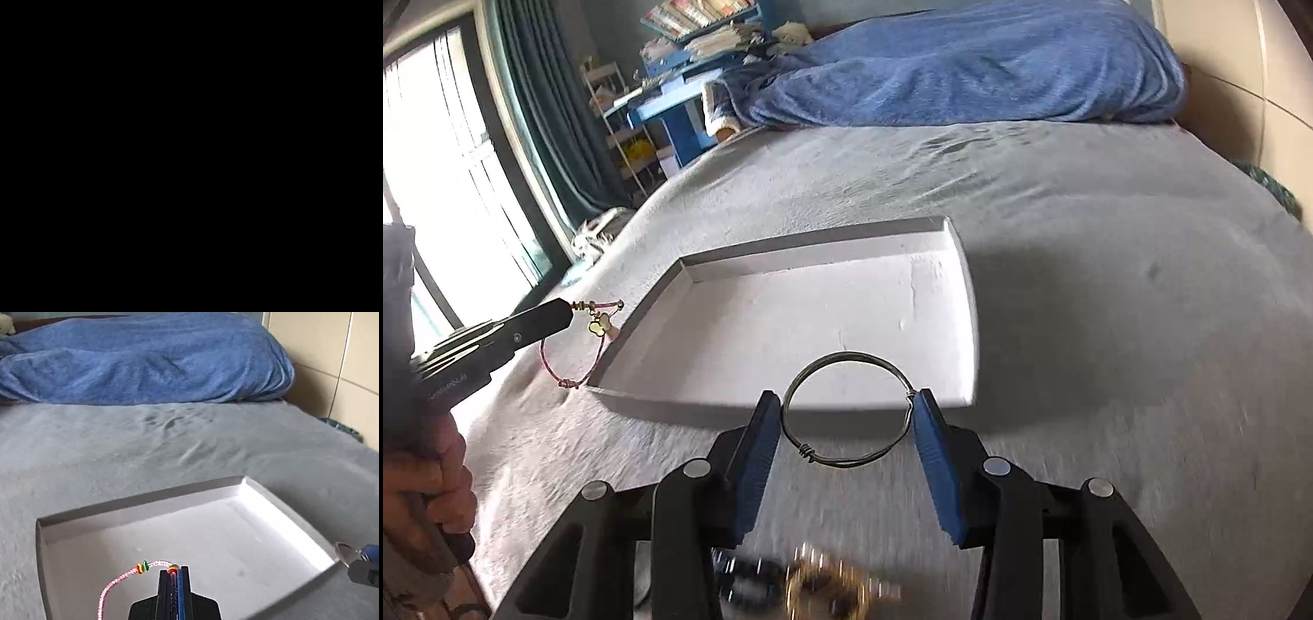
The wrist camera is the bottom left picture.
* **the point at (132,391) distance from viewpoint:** 90.8 cm
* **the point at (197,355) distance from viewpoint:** 101.5 cm
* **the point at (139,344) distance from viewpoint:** 100.8 cm
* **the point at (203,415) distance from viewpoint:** 80.8 cm
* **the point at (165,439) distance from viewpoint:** 58.0 cm
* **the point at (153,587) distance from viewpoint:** 23.9 cm
